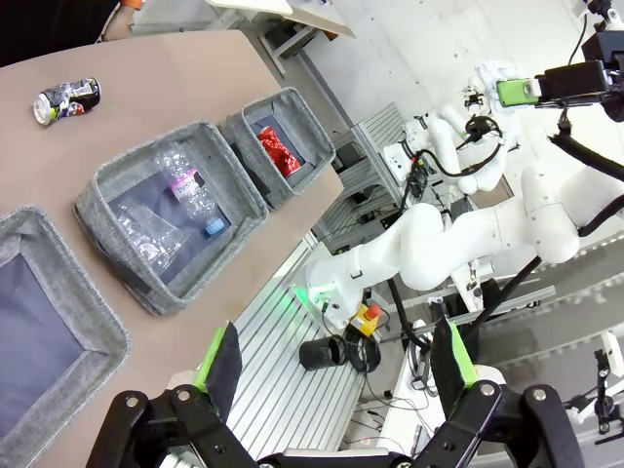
What distance is the spot at pixel 153,141 from the camera at (mm)? Number only.

477

Tell me the distance from the viewpoint to the spot at pixel 294,102. (in mm) Number only.

893

Of the spot at pixel 449,381 and the spot at pixel 286,391, which sits deeper in the scene?

spot at pixel 286,391

I'd like the distance from the camera to the spot at pixel 141,112. (in mm) Number only.

576

How far would I have to move to get from the spot at pixel 286,391 to the spot at pixel 557,303 in a straight line (mm)? Number only.

3162

Let me know the depth of the spot at pixel 557,303. (in mm) Number only.

2842

Find the depth of the spot at pixel 544,325. (in mm) Number only.

2792

How far is it from the spot at pixel 141,112 over to the spot at pixel 294,102 (mm)? Number only.

434

